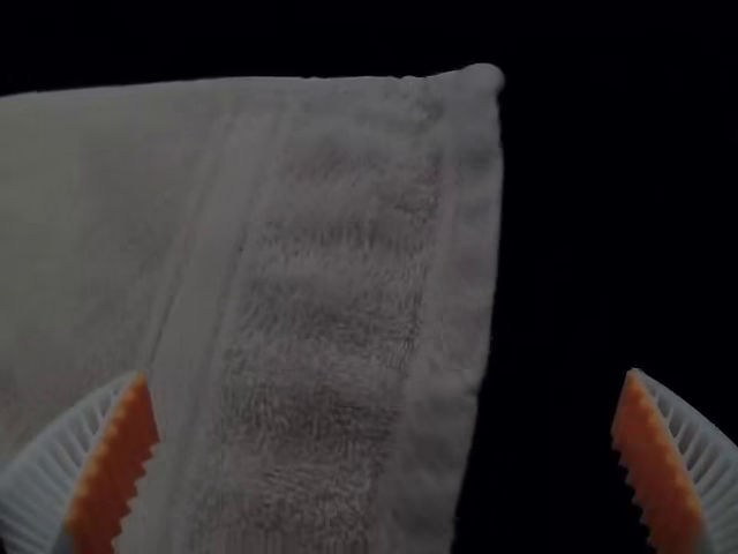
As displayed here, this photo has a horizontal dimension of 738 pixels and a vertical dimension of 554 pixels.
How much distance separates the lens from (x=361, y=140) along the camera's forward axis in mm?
177

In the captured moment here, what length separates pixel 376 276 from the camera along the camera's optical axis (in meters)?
0.158

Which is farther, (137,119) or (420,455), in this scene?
(137,119)

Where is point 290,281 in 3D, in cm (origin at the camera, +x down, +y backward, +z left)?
(-0.3, -16.2, 2.2)

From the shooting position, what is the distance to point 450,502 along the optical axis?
13.2 cm

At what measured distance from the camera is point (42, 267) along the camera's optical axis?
0.592ft

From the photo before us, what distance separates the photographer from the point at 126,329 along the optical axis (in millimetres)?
166

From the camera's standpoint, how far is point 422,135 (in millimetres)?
173

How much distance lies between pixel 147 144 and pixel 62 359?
77 millimetres

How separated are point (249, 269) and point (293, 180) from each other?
0.029m

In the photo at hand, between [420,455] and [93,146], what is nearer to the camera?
[420,455]

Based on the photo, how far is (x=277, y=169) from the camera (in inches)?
7.02

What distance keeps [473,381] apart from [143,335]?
0.089 meters

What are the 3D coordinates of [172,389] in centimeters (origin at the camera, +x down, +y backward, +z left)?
(2.6, -15.6, 5.3)

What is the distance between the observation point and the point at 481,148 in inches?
6.61

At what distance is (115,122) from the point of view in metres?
0.203

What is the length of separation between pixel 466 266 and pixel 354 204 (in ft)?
0.115

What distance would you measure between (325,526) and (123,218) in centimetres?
11.2

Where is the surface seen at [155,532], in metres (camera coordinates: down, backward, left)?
(0.061, -0.140, 0.056)
